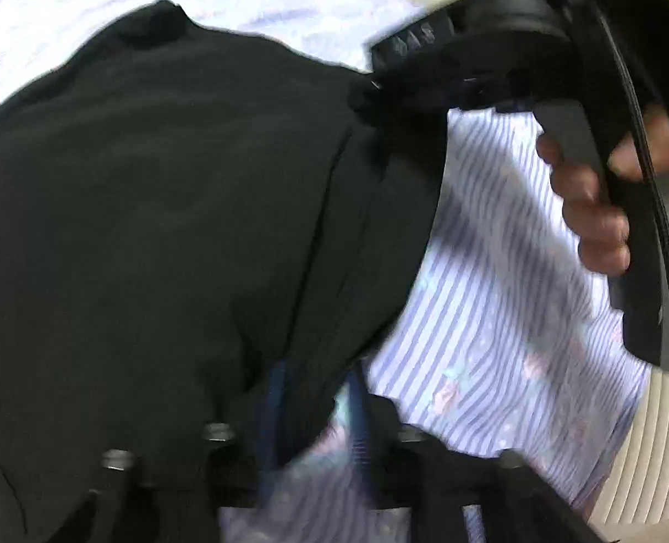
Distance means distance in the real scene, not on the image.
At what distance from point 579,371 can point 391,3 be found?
0.485 meters

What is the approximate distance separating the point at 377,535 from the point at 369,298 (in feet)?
0.315

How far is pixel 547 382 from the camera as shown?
148mm

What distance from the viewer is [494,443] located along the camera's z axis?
0.129m

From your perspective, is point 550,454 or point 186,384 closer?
point 186,384

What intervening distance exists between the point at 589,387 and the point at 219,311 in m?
0.209

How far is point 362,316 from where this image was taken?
13.2 cm

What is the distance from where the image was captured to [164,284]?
0.121 metres

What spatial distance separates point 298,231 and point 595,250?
0.128 meters

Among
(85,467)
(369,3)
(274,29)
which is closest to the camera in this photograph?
(85,467)

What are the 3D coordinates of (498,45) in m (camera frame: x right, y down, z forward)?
(0.056, -0.076, 0.084)

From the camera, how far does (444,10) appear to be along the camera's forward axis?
0.300 ft

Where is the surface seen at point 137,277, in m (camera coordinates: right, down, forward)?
(-0.079, 0.002, 0.120)

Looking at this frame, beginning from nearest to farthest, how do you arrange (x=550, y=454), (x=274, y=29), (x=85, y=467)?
(x=85, y=467) → (x=550, y=454) → (x=274, y=29)

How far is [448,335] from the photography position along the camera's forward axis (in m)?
0.145

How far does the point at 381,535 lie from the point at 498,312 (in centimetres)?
11.8

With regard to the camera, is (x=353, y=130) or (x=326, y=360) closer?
(x=326, y=360)

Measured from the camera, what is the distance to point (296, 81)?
0.196 metres

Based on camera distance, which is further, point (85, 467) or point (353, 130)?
point (353, 130)

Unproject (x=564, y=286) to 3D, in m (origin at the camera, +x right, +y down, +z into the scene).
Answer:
(0.148, 0.008, 0.181)

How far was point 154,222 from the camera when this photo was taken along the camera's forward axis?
132 mm

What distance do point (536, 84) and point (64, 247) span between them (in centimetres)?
20.2

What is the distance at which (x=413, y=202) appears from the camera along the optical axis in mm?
160
